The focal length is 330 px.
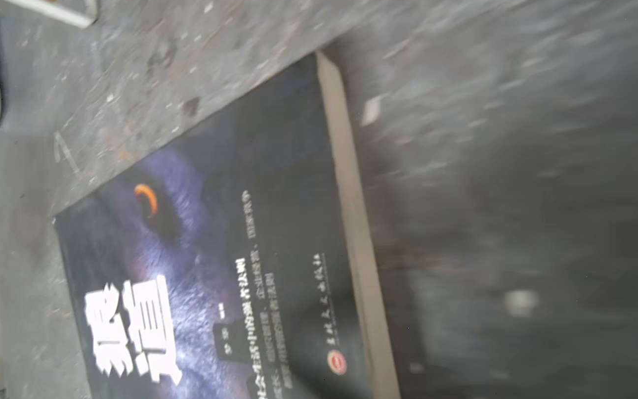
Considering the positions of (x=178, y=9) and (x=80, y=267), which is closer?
(x=178, y=9)

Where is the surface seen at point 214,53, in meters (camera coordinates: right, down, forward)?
(-0.047, -0.059, 0.150)

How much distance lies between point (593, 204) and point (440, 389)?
5.5 cm

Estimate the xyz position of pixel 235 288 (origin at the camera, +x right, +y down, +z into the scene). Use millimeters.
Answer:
(-30, 30, 115)

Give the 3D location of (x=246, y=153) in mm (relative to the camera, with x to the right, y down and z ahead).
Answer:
(-25, -14, 112)

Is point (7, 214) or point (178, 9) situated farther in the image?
point (7, 214)

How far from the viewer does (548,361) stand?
76 mm

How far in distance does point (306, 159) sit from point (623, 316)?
0.078 m

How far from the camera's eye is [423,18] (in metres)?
0.096

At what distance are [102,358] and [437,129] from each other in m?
0.210

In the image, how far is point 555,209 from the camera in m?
0.078

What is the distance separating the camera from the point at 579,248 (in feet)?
0.246

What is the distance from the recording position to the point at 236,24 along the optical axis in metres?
0.141

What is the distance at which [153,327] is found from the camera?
14.7 cm

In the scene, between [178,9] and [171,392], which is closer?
[171,392]

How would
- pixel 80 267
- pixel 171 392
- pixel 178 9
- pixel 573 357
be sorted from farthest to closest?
pixel 80 267, pixel 178 9, pixel 171 392, pixel 573 357

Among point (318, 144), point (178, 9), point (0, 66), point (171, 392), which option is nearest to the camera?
point (318, 144)

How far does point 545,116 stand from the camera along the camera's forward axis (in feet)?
0.262

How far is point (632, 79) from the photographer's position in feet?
0.238

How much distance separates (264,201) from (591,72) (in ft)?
0.275

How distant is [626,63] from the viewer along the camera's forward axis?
0.240 feet

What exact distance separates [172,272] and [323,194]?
0.083m
